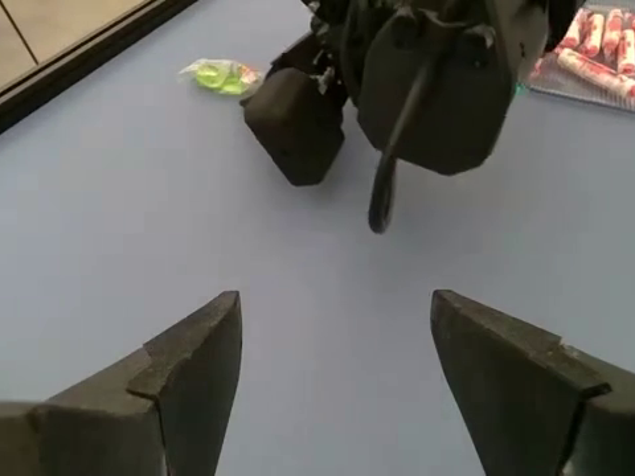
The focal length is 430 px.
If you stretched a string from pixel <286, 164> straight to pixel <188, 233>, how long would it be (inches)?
About 2.8 in apart.
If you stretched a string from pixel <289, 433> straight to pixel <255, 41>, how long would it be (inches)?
About 14.1 in apart.
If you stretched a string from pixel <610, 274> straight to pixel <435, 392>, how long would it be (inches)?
About 5.0 in apart.
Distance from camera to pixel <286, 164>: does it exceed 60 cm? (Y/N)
N.
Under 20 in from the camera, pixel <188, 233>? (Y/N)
Y.
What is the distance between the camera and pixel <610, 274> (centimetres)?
That's 24.3 cm.
